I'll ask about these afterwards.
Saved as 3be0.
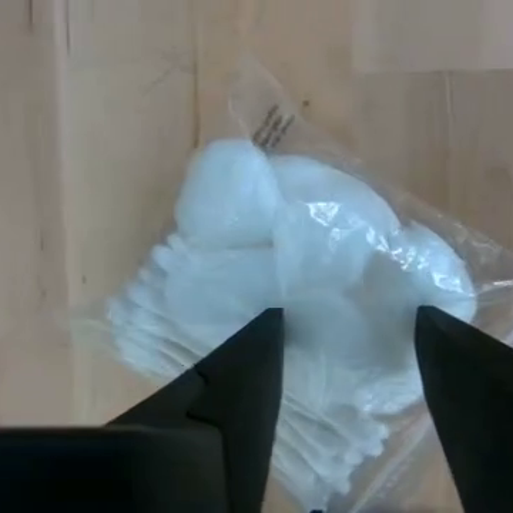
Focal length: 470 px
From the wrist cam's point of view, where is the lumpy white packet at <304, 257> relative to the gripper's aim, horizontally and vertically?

13 millimetres left, 17 millimetres up

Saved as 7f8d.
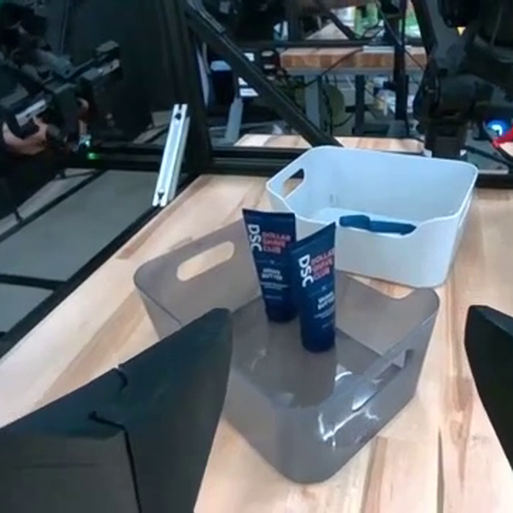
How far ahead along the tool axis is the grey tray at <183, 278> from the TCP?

roughly 262 millimetres

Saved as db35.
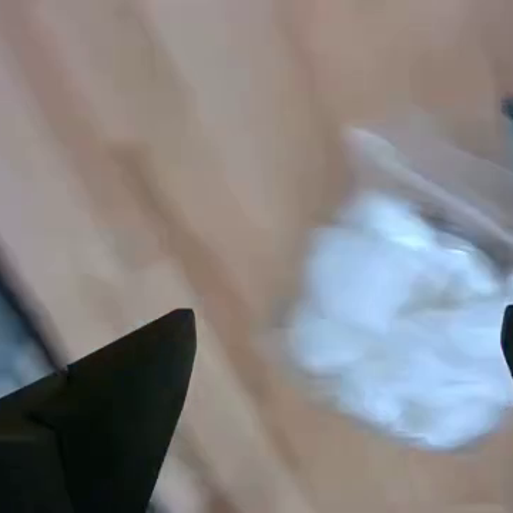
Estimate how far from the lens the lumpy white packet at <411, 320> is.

roughly 135 millimetres

